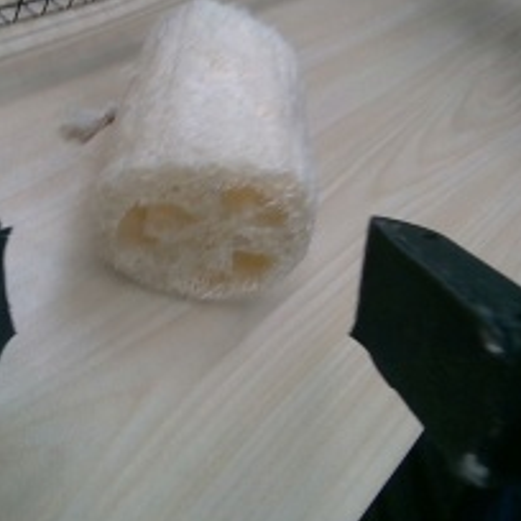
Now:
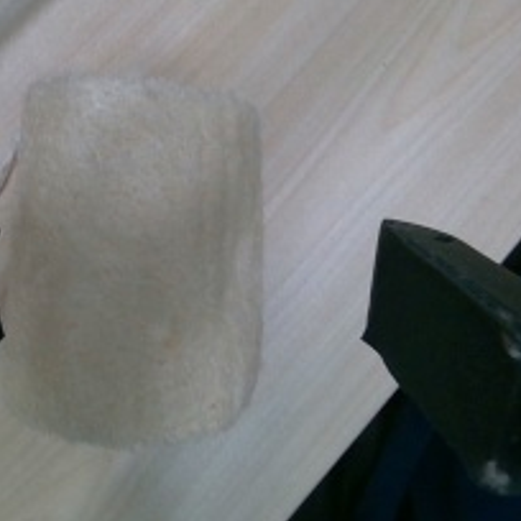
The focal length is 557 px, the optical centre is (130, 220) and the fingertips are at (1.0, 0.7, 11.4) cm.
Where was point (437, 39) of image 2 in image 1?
[403, 152]
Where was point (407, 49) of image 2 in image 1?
[383, 151]
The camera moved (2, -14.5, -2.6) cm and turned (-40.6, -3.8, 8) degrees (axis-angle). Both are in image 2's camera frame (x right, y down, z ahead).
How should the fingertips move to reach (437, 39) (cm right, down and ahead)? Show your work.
Match in image 1: (403, 152)
Lens distortion: small
With the camera's turn undone = (403, 152) rotated by (40.6, 3.8, -8) degrees = (557, -488)
Parallax in y = -488 - 39 = -527 px
Pixels from centre = -488 - 220 = -708 px
Depth = (focal length × move down - pixels from centre × move ahead) / parallax = (557 × (-14.5) - (-708) × (-2.6)) / (-527) = (-8076.5 - 1840.8) / (-527) = -9917.3 / (-527) = 18.8 cm
Right of the camera ≈ 10.5 cm
Down from the camera ≈ -6.2 cm
Offset = (right, down, depth) - fingertips = (10.5, -6.2, 18.8) - (1.0, 0.7, 11.4) = (9.5, -6.9, 7.4) cm
Would the fingertips close on that exact spot? no
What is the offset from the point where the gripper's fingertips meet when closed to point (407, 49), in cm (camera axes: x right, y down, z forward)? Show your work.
Match in image 1: (383, 151)
Lens distortion: small
With the camera's turn undone = (383, 151) rotated by (40.6, 3.8, -8) degrees = (523, -483)
Parallax in y = -483 - 49 = -532 px
Pixels from centre = -483 - 220 = -703 px
Depth = (focal length × move down - pixels from centre × move ahead) / parallax = (557 × (-14.5) - (-703) × (-2.6)) / (-532) = (-8076.5 - 1827.8) / (-532) = -9904.3 / (-532) = 18.6 cm
Right of the camera = (x - centre x) × depth / focal length = (407 - 130) × 18.6 / 557 = 9.2 cm
Down from the camera = (y - centre y) × depth / focal length = (49 - 220) × 18.6 / 557 = -5.7 cm
Offset = (right, down, depth) - fingertips = (9.2, -5.7, 18.6) - (1.0, 0.7, 11.4) = (8.2, -6.4, 7.2) cm
Would the fingertips close on that exact spot? no
